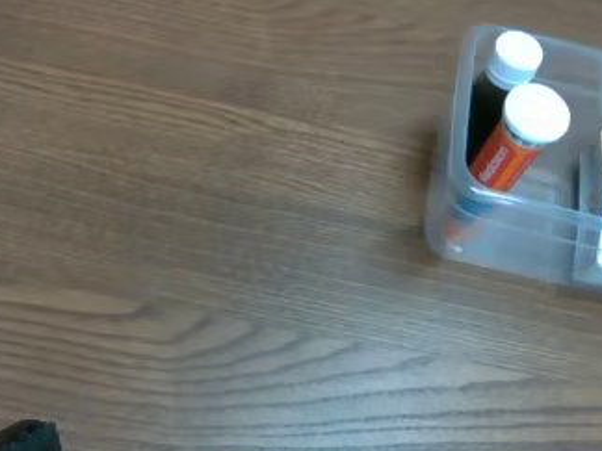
camera range to the surface at <8, 381>: 35.1 cm
the surface at <91, 216> depth (from camera): 40.2 cm
Distance (the surface at <147, 56>, the surface at <49, 158>): 10.9 cm
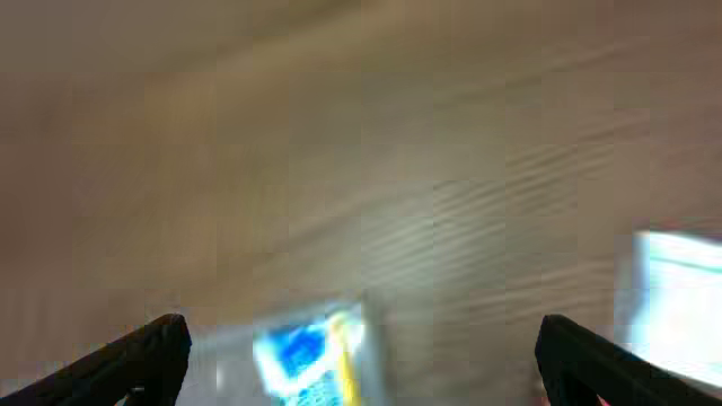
camera range to the surface at <439, 327>: 34.9 cm
the surface at <715, 264> depth (from camera): 32.1 cm
Distance (the surface at <377, 275>, the surface at <715, 264>): 30.2 cm
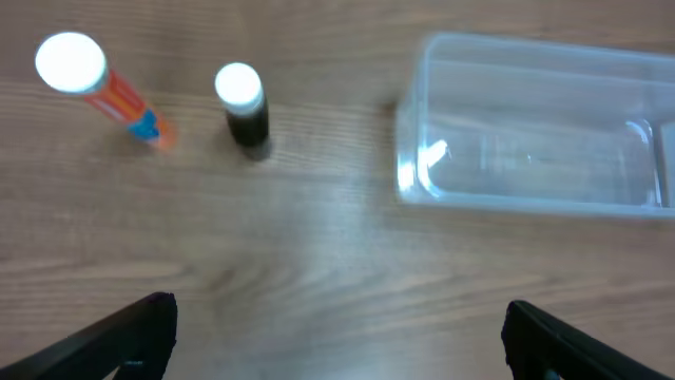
camera range to the surface at <178, 361>: 29.5 cm
the surface at <333, 54> depth (from camera): 35.5 cm
Distance (the surface at <381, 40>, the surface at <178, 361>): 36.6 cm
